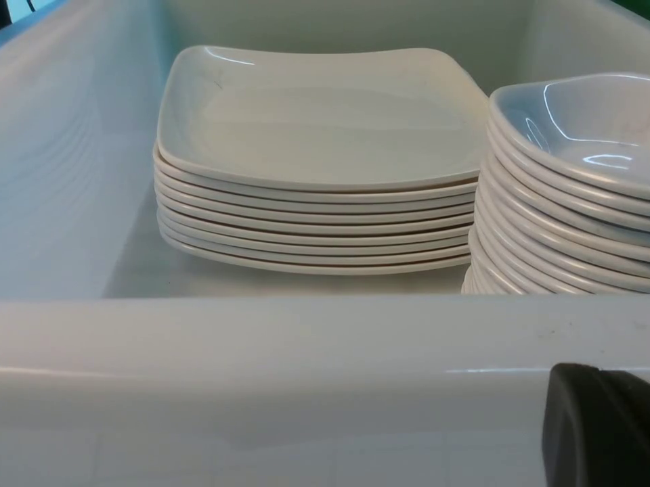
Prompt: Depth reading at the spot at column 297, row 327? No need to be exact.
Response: 140 mm

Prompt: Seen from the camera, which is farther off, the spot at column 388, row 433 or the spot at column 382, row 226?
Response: the spot at column 382, row 226

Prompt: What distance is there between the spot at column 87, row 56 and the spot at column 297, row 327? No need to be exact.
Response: 312 mm

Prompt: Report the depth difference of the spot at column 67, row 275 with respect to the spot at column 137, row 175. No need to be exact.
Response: -114 mm

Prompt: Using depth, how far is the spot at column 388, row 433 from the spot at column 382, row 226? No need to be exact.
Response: 228 mm

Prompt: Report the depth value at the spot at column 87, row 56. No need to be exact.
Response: 387 mm

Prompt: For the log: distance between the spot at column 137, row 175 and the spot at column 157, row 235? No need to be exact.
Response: 54 mm

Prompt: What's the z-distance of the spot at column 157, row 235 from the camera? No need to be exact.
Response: 434 mm

